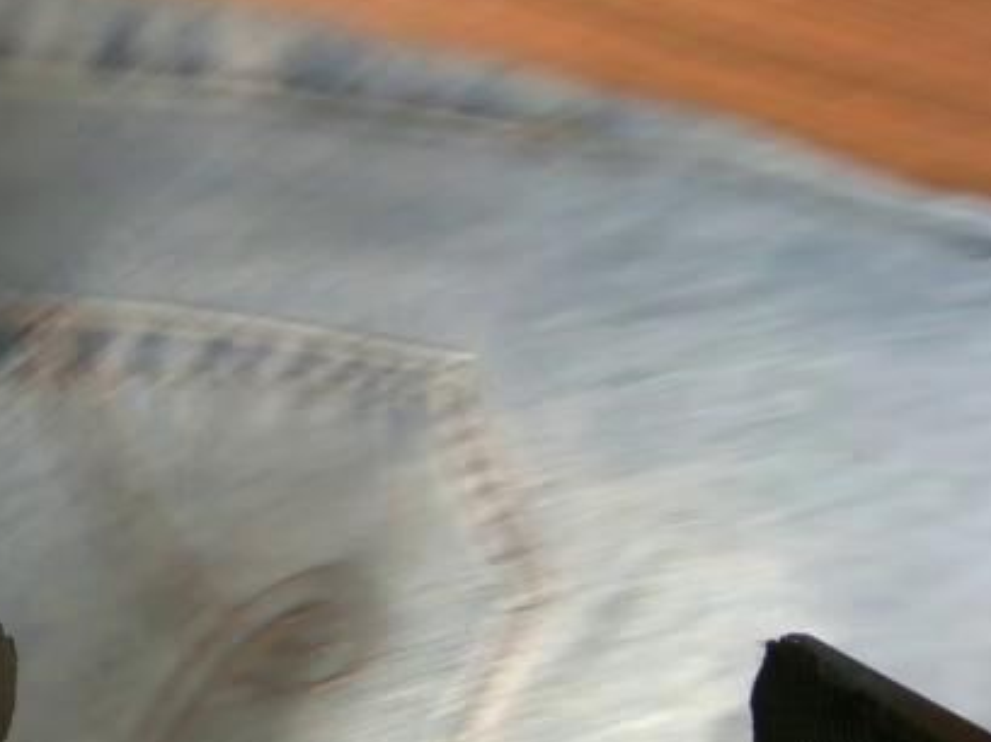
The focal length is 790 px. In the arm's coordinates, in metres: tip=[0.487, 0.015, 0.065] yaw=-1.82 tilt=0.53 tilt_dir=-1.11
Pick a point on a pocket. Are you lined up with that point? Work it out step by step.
Pocket: at (173, 503)
Spot straight below the gripper: (238, 505)
Error right in the picture ≈ -0.013 m
Error up in the picture ≈ 0.002 m
Picture right, in the arm's axes = (cos(yaw), sin(yaw)) = (cos(-1.82), sin(-1.82)) = (-0.247, -0.969)
Picture up, in the arm's axes = (-sin(yaw), cos(yaw)) = (0.969, -0.247)
Move = error right × picture right + error up × picture up = -0.013 × (-0.247, -0.969) + 0.002 × (0.969, -0.247) = (0.005, 0.012) m
Target = tip + move = (0.487, 0.015) + (0.005, 0.012) = (0.492, 0.027) m
Distance to move = √(0.005² + 0.012²) = 0.013 m
Lined up (within 0.02 m)? 0.013 < 0.02, so yes
